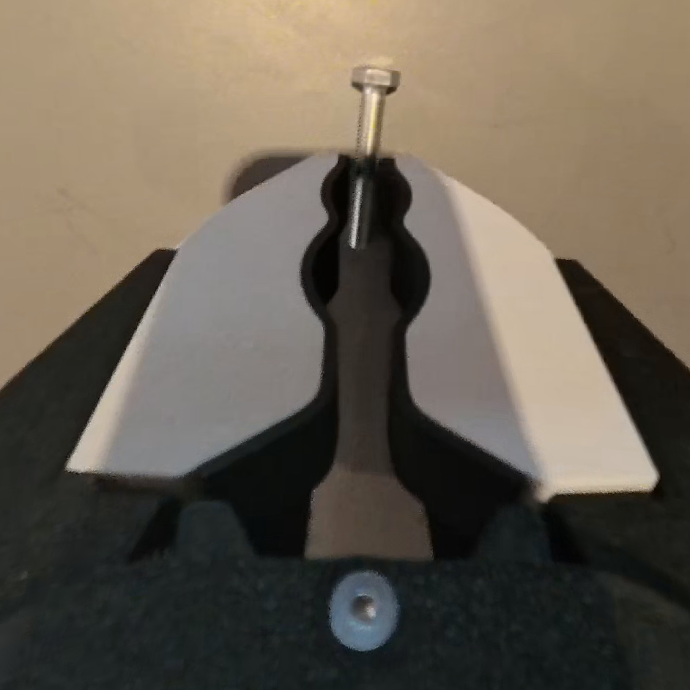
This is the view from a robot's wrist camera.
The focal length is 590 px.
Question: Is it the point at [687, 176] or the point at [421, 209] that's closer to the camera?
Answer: Of the point at [687, 176] and the point at [421, 209], the lower depth value goes to the point at [421, 209].

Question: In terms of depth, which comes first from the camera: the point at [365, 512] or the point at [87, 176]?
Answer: Comparing the point at [365, 512] with the point at [87, 176], the nearer to the camera is the point at [87, 176].

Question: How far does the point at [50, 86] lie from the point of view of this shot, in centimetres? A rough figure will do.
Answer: The z-distance from the camera to the point at [50, 86] is 13 cm.

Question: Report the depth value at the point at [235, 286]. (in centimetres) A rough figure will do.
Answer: The photo places the point at [235, 286] at a depth of 9 cm.

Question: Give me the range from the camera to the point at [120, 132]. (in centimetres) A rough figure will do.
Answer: In camera coordinates, the point at [120, 132] has a depth of 14 cm.

